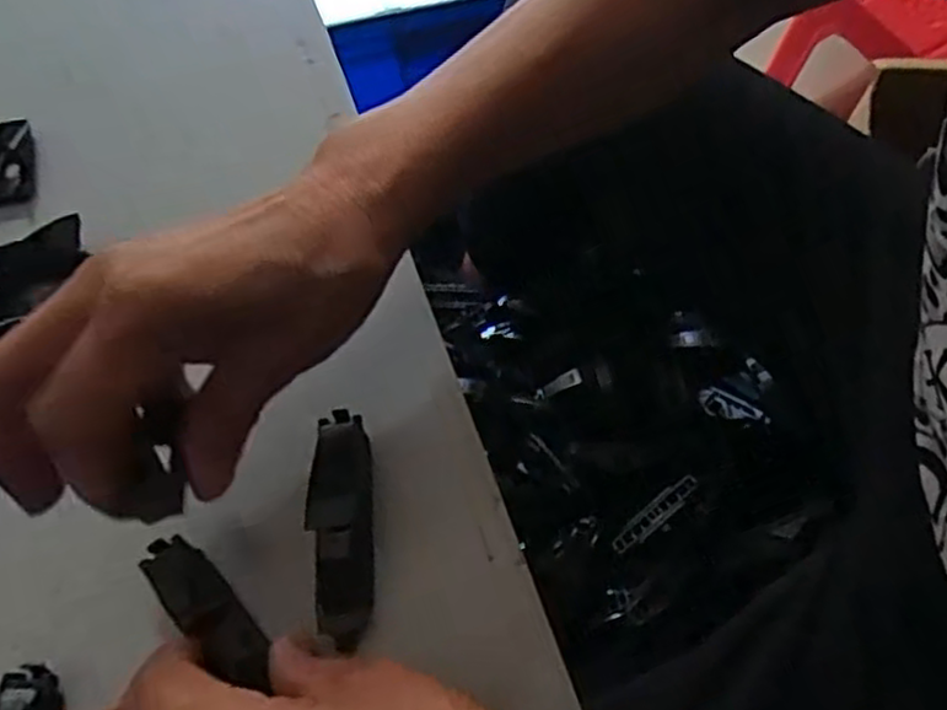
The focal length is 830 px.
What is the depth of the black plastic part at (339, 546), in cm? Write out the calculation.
Edges: (337, 409), (342, 654)
True size ≈ 8.8 cm
Size in the image = √((342 − 337)² + (654 − 409)²) = 245 px
Depth = focal length × true size ÷ size in the image = 830 × 8.8 ÷ 245 = 29.8 cm
